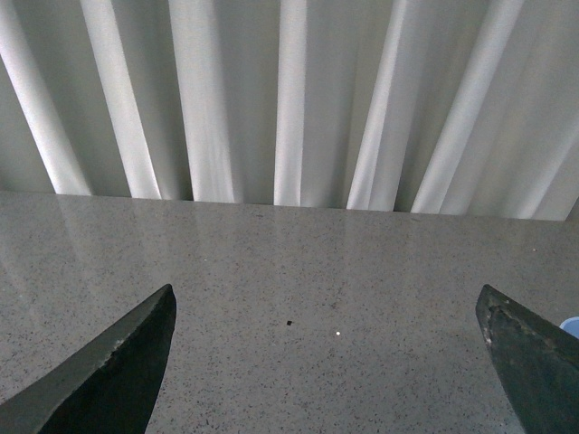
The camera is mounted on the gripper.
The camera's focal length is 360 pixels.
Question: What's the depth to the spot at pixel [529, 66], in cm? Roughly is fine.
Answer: 53

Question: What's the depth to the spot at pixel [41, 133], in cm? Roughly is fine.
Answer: 60

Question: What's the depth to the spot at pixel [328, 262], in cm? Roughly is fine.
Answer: 54

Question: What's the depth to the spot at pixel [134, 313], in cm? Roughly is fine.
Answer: 8

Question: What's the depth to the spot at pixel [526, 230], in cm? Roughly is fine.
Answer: 64

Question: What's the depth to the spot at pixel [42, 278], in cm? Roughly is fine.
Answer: 48

